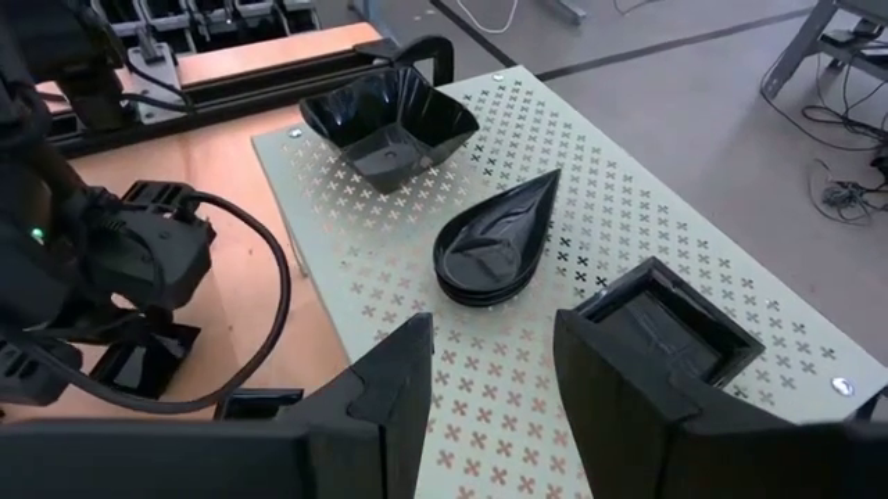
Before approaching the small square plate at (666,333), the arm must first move nine centimetres to the right and five centimetres down.
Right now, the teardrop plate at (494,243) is thirteen centimetres from the gripper tips.
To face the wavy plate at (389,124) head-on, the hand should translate five centimetres to the left and three centimetres up.
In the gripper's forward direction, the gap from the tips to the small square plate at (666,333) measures eight centimetres.
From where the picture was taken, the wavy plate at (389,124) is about thirty-two centimetres away.
